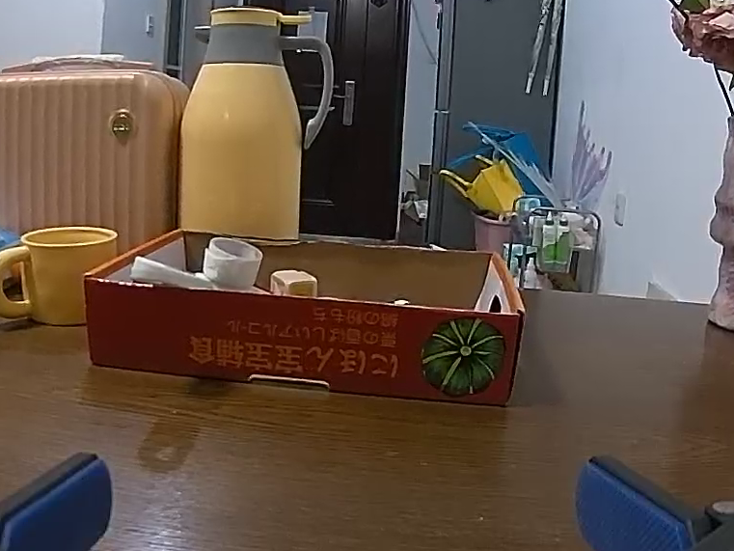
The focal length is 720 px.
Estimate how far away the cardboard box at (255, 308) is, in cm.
53.5
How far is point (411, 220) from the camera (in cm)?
413.5
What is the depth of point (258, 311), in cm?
51.1
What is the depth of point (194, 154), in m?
0.77
